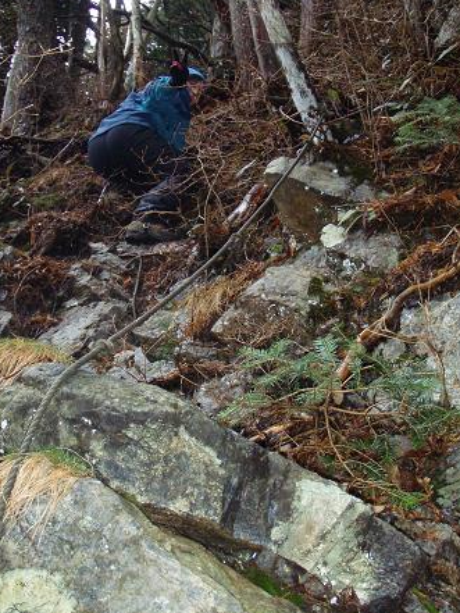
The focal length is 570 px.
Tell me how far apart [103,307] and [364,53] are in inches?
129

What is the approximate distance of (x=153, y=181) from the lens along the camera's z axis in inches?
248

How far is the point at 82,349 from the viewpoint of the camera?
4.24 metres

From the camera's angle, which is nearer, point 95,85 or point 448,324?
point 448,324

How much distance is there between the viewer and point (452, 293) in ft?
11.5

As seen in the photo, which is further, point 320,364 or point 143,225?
point 143,225

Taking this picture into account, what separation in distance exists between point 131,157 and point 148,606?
15.8 ft

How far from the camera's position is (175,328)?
4.29 m

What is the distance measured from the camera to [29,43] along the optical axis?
26.3 ft

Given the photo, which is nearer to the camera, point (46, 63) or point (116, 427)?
point (116, 427)

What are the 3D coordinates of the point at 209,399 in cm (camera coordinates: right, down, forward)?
(-13, 54, 341)

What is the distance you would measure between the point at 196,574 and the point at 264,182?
3.62m

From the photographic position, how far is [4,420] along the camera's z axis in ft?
9.08

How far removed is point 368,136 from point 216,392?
2543mm

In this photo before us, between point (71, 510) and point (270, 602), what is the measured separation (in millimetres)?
836

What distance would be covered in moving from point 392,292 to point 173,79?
3.67 meters

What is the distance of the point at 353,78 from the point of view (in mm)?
4939

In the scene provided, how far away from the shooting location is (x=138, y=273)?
537 centimetres

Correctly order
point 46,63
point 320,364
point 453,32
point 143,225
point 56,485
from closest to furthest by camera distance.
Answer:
point 56,485 → point 320,364 → point 453,32 → point 143,225 → point 46,63

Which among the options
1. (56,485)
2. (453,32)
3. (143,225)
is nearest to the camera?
(56,485)

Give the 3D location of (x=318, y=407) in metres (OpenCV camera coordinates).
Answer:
(0.45, 0.51, 2.97)

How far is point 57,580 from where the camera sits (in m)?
2.16

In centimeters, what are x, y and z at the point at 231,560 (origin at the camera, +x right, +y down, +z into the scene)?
(0, 105, 245)
